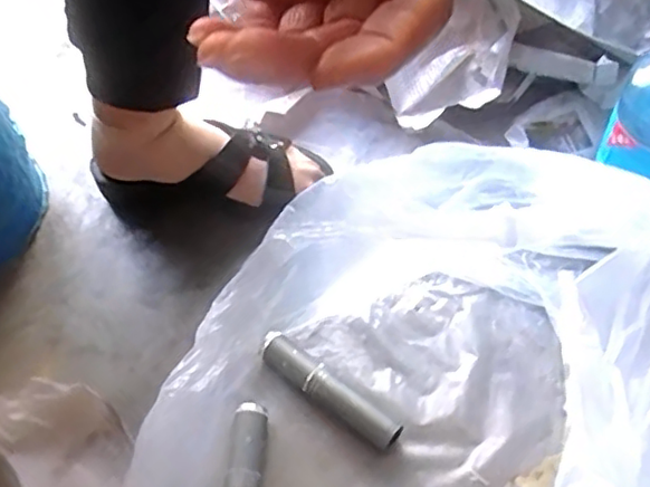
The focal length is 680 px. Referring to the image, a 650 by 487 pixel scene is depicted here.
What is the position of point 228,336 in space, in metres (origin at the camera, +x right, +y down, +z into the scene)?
(-0.063, 0.061, 0.445)

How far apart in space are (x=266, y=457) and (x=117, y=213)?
0.937ft

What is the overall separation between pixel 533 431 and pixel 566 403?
37 mm

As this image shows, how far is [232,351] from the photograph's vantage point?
0.443 m

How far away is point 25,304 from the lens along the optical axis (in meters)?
0.624

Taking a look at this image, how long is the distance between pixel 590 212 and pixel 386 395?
8.56 inches

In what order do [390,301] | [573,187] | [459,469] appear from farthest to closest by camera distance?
[390,301] → [459,469] → [573,187]

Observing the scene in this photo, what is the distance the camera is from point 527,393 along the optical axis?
551mm

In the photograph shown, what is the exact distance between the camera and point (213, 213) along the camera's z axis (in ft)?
2.107

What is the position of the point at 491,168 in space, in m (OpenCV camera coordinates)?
(0.118, -0.053, 0.480)

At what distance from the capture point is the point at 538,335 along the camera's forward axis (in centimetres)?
58.0

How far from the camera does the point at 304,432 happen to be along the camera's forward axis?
547mm

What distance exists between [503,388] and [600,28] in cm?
33.6

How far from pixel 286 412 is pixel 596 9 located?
18.37 inches

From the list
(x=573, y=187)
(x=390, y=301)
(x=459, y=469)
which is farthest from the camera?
(x=390, y=301)

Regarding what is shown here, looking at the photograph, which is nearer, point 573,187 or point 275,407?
point 573,187

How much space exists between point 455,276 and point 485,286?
0.028 metres

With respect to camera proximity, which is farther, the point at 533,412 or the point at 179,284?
the point at 179,284

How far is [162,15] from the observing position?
0.501 m

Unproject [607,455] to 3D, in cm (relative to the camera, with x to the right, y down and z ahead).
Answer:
(15.4, 11.5, 37.2)

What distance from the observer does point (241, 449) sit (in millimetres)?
521

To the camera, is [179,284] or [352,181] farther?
[179,284]

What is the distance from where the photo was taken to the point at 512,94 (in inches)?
25.60
